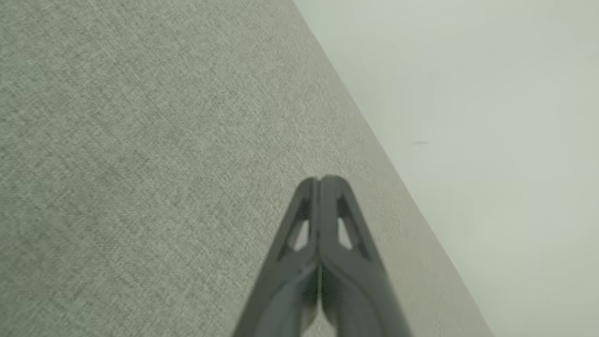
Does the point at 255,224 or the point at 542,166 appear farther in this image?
the point at 542,166

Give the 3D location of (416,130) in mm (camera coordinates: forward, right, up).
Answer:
(669, 176, 55)

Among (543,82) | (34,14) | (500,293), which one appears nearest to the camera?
(34,14)

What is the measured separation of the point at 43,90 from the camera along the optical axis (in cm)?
17.8

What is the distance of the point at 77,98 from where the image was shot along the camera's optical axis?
18.9 centimetres

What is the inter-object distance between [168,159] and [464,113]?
1.707 ft

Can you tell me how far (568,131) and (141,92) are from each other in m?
0.603

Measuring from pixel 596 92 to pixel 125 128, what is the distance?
61.0cm

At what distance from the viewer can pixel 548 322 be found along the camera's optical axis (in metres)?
0.796

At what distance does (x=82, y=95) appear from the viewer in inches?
7.56

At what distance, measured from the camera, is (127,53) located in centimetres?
22.2

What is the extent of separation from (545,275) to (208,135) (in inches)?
28.18

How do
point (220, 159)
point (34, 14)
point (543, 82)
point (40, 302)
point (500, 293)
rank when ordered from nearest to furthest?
point (40, 302) < point (34, 14) < point (220, 159) < point (543, 82) < point (500, 293)

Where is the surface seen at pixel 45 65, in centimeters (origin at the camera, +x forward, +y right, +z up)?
(18.4, -10.1, 4.1)

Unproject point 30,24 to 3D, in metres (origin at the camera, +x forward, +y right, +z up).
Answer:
(0.184, -0.107, 0.058)

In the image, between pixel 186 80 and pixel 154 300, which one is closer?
pixel 154 300

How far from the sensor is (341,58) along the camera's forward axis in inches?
25.05

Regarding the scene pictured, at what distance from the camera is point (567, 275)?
2.423 feet

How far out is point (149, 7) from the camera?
24.6cm

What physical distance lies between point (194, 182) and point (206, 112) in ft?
0.149

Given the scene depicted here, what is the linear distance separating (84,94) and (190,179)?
0.061m

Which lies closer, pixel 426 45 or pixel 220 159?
pixel 220 159

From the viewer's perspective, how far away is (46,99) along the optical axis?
6.99 inches
